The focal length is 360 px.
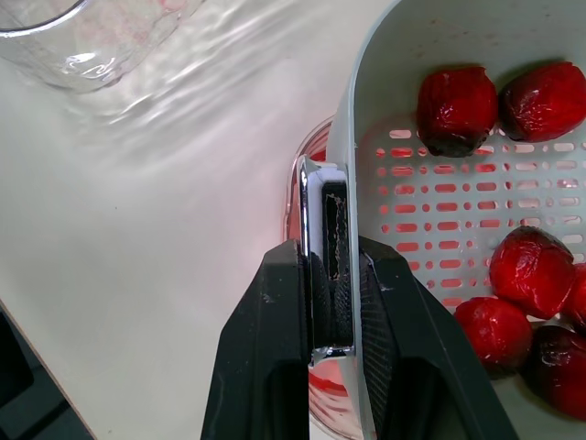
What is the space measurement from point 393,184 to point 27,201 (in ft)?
0.653

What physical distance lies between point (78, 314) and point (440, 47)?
0.218m

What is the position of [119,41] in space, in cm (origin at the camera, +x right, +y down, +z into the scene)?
(-10.5, -10.8, 21.6)

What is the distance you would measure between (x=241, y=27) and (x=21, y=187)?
16.1cm

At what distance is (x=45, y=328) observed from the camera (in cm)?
19.7

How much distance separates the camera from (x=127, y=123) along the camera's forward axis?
0.212 m

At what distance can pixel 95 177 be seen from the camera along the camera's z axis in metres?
0.207

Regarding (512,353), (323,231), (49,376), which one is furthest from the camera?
(49,376)

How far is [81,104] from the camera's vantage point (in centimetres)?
20.9

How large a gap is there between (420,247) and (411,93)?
5.8 centimetres

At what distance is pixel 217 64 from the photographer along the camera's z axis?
0.726ft

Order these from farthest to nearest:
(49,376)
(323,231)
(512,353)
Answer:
(49,376) → (512,353) → (323,231)

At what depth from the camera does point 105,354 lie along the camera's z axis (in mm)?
200

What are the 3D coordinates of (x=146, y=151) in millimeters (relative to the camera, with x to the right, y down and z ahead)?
(-87, -41, 212)

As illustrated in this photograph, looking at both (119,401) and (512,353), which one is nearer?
(512,353)

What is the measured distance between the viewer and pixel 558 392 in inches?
4.61

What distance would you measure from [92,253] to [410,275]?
192 mm

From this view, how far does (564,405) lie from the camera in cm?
11.7

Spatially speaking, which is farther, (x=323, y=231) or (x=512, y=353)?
(x=512, y=353)

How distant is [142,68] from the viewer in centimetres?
21.6

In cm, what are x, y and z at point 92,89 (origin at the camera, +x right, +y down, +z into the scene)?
(-11.9, -7.7, 21.1)

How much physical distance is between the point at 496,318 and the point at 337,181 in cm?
8.2

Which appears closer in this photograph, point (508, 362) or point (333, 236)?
point (333, 236)
